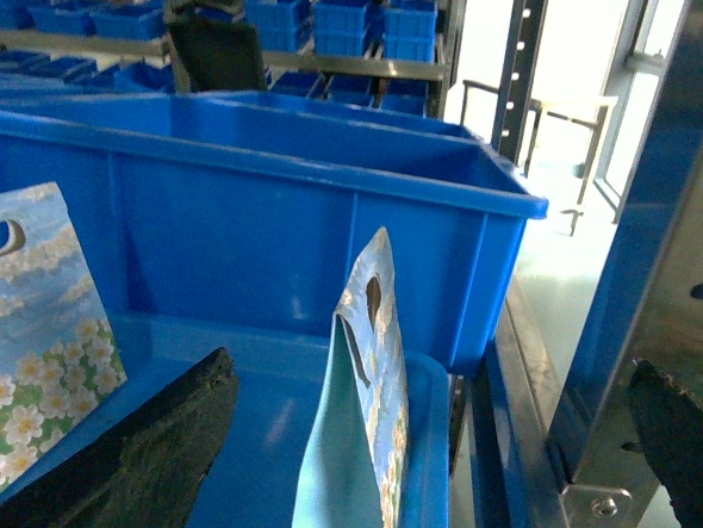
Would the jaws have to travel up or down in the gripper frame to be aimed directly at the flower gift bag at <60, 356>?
To aim directly at the flower gift bag at <60, 356>, the end effector must shift, in its own frame, down.

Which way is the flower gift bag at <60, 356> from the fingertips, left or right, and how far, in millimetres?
The left/right displacement of the flower gift bag at <60, 356> relative to the tool tip is 232 millimetres to the left.

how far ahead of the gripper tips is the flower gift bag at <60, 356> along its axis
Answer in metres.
The approach depth from the fingertips to the flower gift bag at <60, 356> is about 0.157 metres.

